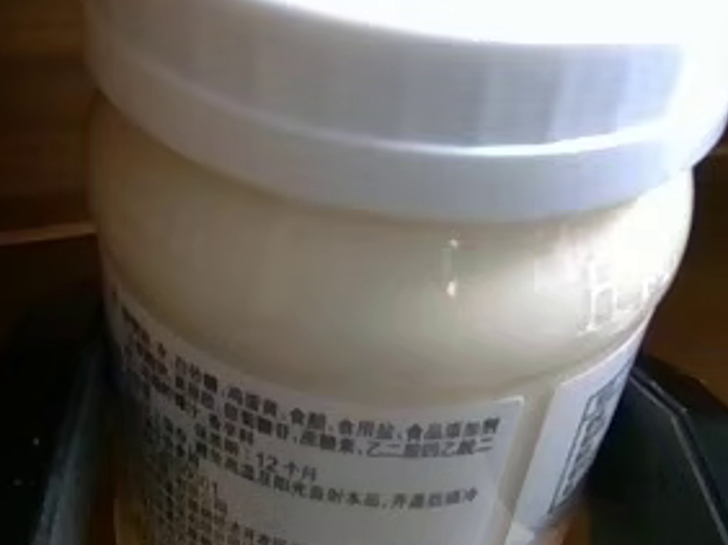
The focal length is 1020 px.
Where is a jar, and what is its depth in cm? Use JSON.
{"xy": [401, 226], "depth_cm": 6.4}
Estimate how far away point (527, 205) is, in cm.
6.3
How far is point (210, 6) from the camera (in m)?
0.061
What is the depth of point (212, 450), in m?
0.080
